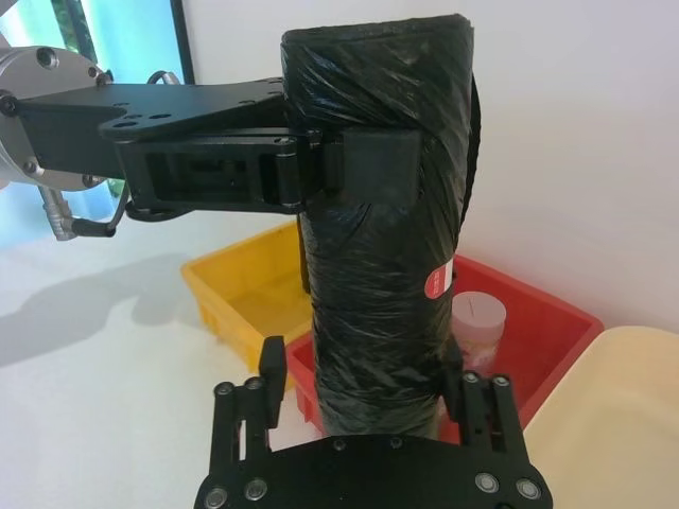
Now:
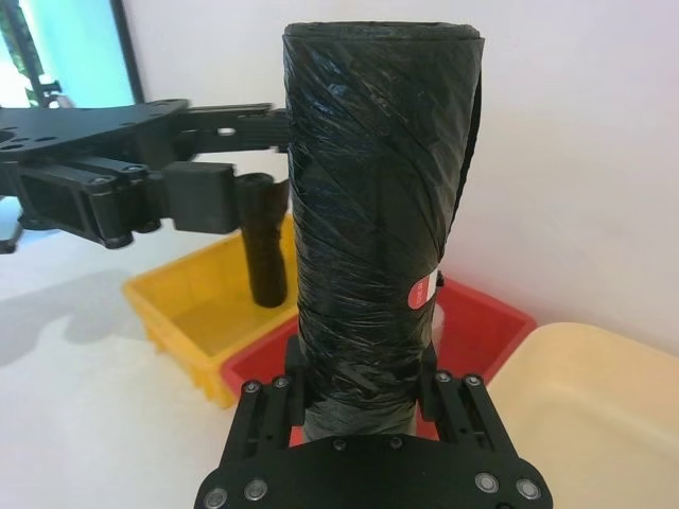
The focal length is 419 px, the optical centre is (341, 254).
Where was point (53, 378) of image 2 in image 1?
[120, 352]
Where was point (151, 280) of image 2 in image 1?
[211, 264]
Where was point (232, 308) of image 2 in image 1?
[286, 295]
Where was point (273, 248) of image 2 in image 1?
hidden
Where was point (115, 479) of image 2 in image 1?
[176, 452]
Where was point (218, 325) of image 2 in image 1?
[272, 311]
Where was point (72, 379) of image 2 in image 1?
[137, 354]
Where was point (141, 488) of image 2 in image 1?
[201, 462]
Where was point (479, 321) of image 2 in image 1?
[539, 321]
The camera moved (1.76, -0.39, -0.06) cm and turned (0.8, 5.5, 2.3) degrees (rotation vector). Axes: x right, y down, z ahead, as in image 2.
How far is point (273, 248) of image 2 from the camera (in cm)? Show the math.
In image 1: hidden, so can't triangulate
Estimated depth ~ 44.7 cm
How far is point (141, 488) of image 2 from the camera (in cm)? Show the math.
In image 1: (201, 462)
Lens distortion: small
Corrected for the turn = (201, 462) rotated by (-0.8, -5.5, -2.3) degrees = (163, 484)
Parallax in x = 163 - 141 = 22 px
Pixels from centre = 163 - 341 = -178 px
Depth = (focal length * move right - pixels from centre * move ahead) / parallax = (419 * 1.76 - (-178) * (-0.06)) / 22 = (737.44 - 10.68) / 22 = 726.76 / 22 = 33.0 cm
